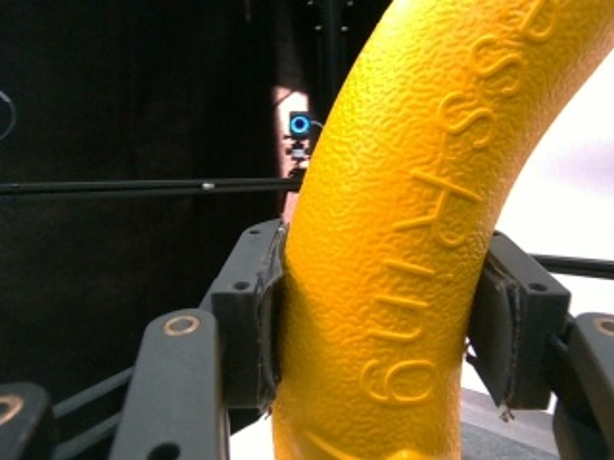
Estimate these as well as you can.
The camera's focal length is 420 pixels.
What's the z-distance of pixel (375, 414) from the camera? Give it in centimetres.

roughly 7.5cm

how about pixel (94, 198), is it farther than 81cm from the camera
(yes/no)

yes

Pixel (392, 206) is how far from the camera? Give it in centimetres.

roughly 7.1cm

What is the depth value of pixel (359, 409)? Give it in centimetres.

roughly 7.5cm

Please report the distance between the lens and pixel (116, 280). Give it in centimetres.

roughly 113.5cm

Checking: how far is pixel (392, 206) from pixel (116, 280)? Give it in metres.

roughly 1.191m

